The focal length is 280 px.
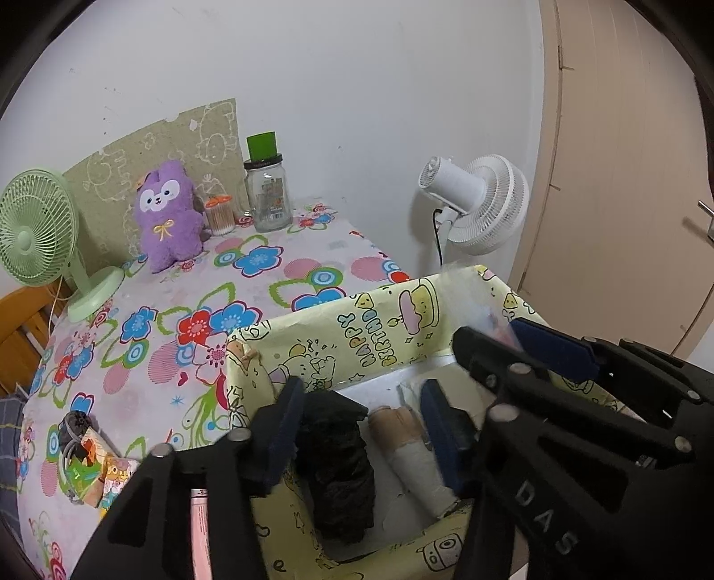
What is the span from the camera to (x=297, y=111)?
19.07 inches

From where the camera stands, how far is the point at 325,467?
154 millimetres

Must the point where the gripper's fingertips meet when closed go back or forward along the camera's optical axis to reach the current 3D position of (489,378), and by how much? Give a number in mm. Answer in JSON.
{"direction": "back", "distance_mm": 41}

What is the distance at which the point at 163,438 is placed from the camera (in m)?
0.194

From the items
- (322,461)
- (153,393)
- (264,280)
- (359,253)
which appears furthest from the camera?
(359,253)

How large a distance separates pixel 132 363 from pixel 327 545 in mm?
314

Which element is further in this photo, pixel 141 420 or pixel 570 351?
pixel 141 420

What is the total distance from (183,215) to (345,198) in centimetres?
40.8

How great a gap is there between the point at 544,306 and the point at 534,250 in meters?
0.261

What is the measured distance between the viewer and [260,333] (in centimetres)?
16.1

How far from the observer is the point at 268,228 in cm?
48.9

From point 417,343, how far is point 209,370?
0.215m

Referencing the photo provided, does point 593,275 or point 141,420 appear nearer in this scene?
point 141,420

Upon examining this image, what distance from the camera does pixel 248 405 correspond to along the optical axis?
13.2 centimetres

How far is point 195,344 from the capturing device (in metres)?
0.283

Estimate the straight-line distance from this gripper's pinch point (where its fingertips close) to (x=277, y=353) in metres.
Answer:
0.070

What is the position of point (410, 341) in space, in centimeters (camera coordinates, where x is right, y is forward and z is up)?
(4.0, 21.4, -2.4)

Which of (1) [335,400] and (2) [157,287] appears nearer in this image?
(1) [335,400]

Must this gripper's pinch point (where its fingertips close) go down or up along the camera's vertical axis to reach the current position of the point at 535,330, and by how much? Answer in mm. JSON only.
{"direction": "up", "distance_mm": 25}

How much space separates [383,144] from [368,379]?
2.081 feet

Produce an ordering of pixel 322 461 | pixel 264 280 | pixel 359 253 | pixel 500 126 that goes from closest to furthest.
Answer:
pixel 322 461
pixel 264 280
pixel 359 253
pixel 500 126

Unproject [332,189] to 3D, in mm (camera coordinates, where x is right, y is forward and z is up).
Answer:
(-68, 647, 310)

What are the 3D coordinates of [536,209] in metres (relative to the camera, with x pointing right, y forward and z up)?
(0.738, 0.921, 0.426)

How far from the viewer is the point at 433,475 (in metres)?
0.155

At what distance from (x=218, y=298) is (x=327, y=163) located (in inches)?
17.32

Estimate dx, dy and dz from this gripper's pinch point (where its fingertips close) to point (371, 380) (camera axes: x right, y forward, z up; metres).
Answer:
(0.011, 0.096, -0.023)

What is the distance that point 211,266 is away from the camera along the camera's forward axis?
41.6 cm
